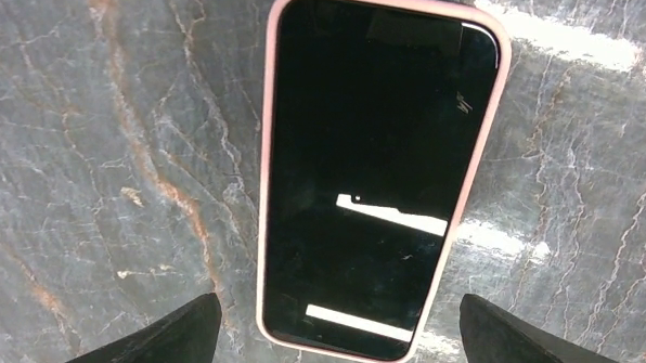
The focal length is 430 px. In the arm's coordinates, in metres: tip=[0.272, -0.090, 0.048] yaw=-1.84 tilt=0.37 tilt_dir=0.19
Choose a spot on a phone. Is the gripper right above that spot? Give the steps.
Phone: at (384, 81)
Spot straight below the gripper: (352, 256)
Error right in the picture ≈ 0.011 m
Error up in the picture ≈ 0.069 m
Picture right, in the arm's axes = (cos(yaw), sin(yaw)) = (cos(-1.84), sin(-1.84)) = (-0.266, -0.964)
Picture up, in the arm's axes = (-sin(yaw), cos(yaw)) = (0.964, -0.266)
Move = error right × picture right + error up × picture up = 0.011 × (-0.266, -0.964) + 0.069 × (0.964, -0.266) = (0.064, -0.029) m
Target = tip + move = (0.272, -0.090) + (0.064, -0.029) = (0.336, -0.119) m
Length of the move = √(0.064² + (-0.029)²) = 0.070 m
Lined up (within 0.02 m)? 0.070 ≥ 0.02, so no
